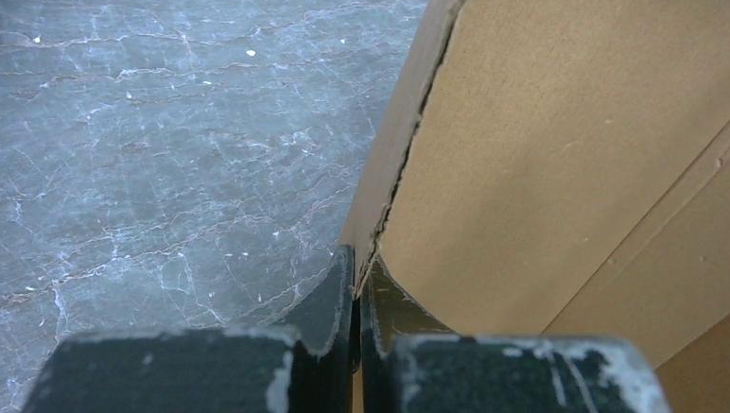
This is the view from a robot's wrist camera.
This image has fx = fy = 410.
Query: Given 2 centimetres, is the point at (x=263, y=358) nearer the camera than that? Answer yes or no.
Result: No.
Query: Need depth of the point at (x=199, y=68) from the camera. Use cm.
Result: Measured from the camera, the point at (x=199, y=68) is 34.0 centimetres away.
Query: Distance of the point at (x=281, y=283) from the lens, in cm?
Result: The camera is separated from the point at (x=281, y=283) by 27.7 centimetres.
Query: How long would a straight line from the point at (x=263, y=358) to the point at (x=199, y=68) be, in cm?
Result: The real-world distance between the point at (x=263, y=358) and the point at (x=199, y=68) is approximately 35.8 centimetres.
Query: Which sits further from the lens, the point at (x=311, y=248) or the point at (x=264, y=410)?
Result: Between the point at (x=264, y=410) and the point at (x=311, y=248), the one lying at greater depth is the point at (x=311, y=248).
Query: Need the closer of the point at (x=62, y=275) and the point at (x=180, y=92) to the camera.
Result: Of the point at (x=180, y=92) and the point at (x=62, y=275), the one nearer the lens is the point at (x=62, y=275).
